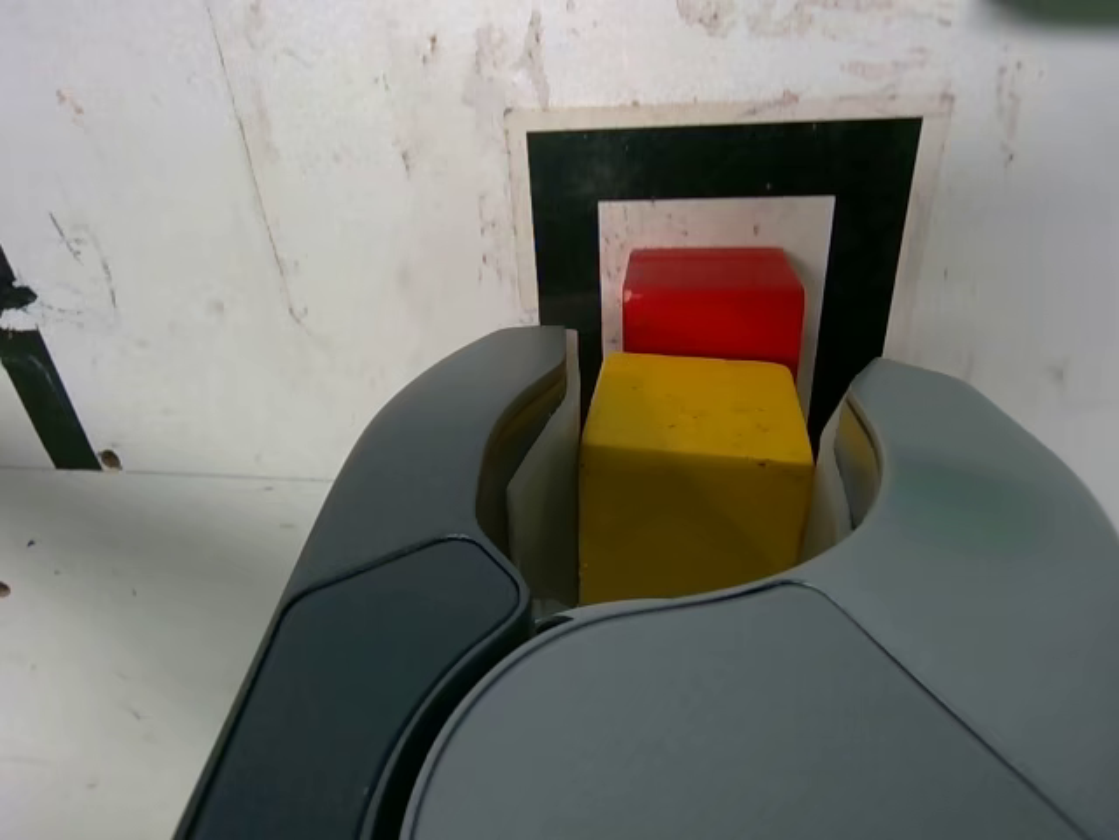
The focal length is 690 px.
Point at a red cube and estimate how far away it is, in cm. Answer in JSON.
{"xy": [714, 301], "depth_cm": 14.8}
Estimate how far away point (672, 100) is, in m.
0.17
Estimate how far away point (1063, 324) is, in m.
0.18
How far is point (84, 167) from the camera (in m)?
0.20
